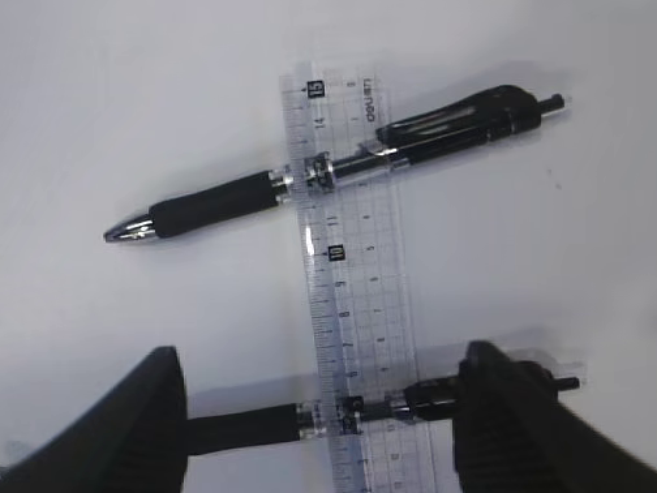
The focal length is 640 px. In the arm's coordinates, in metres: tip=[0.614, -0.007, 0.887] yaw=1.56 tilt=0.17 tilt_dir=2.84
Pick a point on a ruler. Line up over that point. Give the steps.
Ruler: pixel (348, 318)
Going straight down, the gripper lands at: (299, 235)
Gap right in the picture ~ 0.016 m
Gap up in the picture ~ -0.029 m
Picture right, in the arm's axes = (cos(yaw), sin(yaw)) = (cos(1.56), sin(1.56)) = (0.011, 1.000)
Picture up, in the arm's axes = (-sin(yaw), cos(yaw)) = (-1.000, 0.011)
Move = gap right * picture right + gap up * picture up = 0.016 * (0.011, 1.000) + (-0.029) * (-1.000, 0.011) = (0.029, 0.016) m
New position = tip + move = (0.614, -0.007) + (0.029, 0.016) = (0.643, 0.009) m
Distance to move = sqrt(0.029**2 + 0.016**2) = 0.033 m
Lined up before moving (within 0.02 m)? 0.033 >= 0.02, so no
